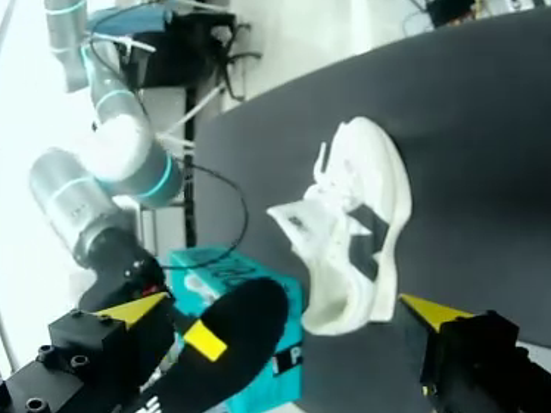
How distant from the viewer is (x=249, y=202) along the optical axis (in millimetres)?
739

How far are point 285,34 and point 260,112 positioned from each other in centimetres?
151.4

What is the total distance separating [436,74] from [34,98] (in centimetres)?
345.7

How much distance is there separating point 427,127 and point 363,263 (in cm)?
18.5

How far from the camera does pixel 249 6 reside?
88.57 inches

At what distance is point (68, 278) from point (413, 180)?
300.9 centimetres

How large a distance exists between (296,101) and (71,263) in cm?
311.9

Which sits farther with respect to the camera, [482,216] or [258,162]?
[258,162]

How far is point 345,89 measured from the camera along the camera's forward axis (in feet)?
1.49

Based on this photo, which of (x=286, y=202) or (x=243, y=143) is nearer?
(x=286, y=202)

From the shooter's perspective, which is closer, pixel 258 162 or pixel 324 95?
pixel 324 95

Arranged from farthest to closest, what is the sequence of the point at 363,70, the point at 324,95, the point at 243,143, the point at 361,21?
the point at 361,21 → the point at 243,143 → the point at 324,95 → the point at 363,70

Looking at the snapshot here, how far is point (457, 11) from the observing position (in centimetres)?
77.3

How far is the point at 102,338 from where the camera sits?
76 mm

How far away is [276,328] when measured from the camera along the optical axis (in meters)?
0.32

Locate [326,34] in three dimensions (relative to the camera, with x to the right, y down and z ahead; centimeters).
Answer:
(28.1, -95.8, 153.8)

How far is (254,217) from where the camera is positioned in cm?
72.1

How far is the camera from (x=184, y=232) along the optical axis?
10.978ft

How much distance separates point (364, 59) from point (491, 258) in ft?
1.08

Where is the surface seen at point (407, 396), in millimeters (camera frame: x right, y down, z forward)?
(192, 288, 373)

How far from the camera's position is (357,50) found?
136.1 cm

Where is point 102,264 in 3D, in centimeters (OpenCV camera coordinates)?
(-19.1, 6.7, 30.3)

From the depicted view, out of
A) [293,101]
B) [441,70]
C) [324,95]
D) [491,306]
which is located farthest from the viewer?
[293,101]
